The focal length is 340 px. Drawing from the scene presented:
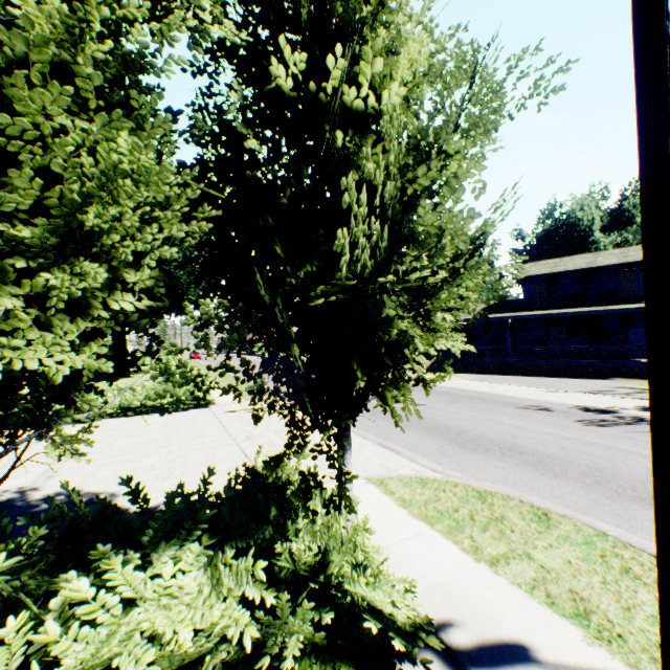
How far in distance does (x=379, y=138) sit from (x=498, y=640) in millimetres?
4720

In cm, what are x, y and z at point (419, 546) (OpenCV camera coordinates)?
(108, 272, 430)

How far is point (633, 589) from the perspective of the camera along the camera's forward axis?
348 cm

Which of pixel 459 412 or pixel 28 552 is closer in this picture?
pixel 28 552

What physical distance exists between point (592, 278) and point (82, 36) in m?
32.9

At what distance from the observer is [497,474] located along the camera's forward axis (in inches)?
263

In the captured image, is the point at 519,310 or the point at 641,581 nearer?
the point at 641,581

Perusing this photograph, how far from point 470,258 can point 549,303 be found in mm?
31205

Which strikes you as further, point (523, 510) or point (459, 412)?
point (459, 412)

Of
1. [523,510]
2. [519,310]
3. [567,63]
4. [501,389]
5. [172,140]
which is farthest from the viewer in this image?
[519,310]

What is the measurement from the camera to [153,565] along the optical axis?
247 cm

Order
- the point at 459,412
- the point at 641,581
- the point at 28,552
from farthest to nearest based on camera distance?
the point at 459,412 → the point at 641,581 → the point at 28,552

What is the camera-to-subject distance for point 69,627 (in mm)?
2314

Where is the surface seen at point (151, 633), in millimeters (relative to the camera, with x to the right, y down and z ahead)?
(-1324, 2154, 2414)

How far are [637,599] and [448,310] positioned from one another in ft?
12.1

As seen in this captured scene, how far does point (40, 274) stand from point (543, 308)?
107 ft

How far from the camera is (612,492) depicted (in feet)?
19.2

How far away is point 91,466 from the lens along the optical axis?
7.85 m

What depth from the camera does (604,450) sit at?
26.0ft

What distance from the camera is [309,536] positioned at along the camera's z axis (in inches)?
127

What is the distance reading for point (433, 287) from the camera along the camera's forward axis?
8.44 feet

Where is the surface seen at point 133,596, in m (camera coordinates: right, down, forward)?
(-1.40, 1.82, 2.33)

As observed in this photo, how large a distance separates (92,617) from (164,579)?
50 cm
